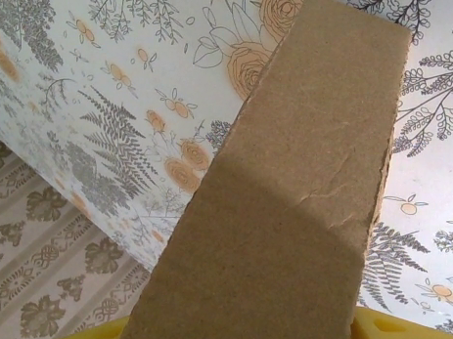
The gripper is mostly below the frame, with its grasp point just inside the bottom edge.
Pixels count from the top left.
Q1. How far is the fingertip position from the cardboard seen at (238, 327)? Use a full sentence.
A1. The Euclidean distance from the gripper fingertips to the cardboard seen at (238, 327) is 2.3 cm.

